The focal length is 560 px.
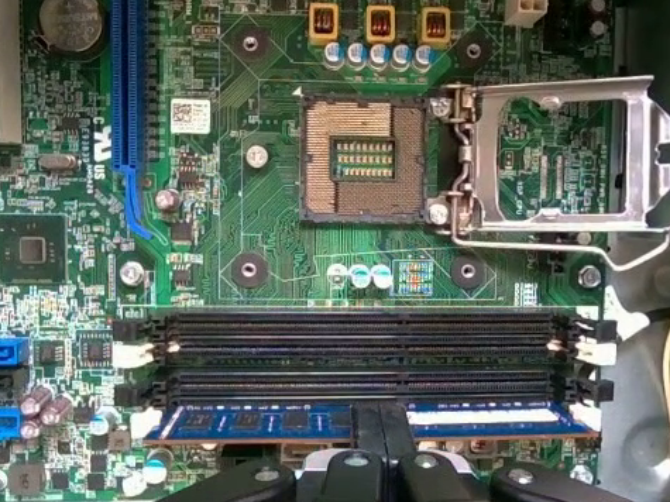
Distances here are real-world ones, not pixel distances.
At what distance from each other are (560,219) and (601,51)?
0.06m

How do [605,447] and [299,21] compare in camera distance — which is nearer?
[299,21]

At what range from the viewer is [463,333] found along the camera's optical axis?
0.19 meters

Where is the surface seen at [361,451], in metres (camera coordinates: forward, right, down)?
(0.123, 0.006, 0.044)

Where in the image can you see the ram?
(282, 420)

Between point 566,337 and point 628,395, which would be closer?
point 566,337

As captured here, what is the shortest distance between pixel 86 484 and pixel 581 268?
18.8 cm

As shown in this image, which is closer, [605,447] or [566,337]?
[566,337]

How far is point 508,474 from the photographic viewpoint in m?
0.11

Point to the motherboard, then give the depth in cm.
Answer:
(268, 213), 18.9 cm

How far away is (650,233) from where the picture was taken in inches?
6.85

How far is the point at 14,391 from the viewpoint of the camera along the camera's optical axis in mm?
187

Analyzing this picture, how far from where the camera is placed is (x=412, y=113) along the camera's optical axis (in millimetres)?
188

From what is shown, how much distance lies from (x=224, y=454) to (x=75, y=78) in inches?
5.26

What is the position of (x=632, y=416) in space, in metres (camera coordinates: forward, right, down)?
(0.212, 0.114, 0.064)

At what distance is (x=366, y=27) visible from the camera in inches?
7.20

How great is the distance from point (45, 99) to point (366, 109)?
0.349ft

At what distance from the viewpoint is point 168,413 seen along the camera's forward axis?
0.591 feet

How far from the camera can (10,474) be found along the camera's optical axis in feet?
0.62

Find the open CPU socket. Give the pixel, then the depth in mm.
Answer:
[368,157], 188 mm
